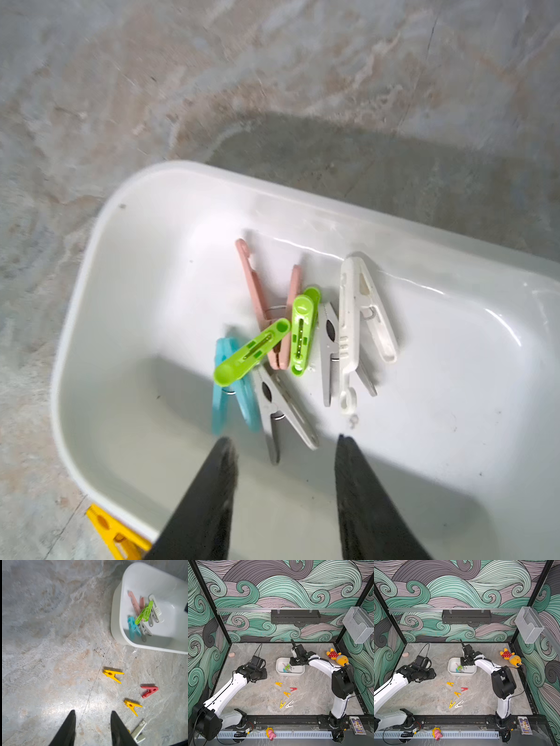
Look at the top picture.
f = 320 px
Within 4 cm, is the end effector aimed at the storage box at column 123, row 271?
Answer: No
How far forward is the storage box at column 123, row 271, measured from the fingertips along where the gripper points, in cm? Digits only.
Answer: 10.2
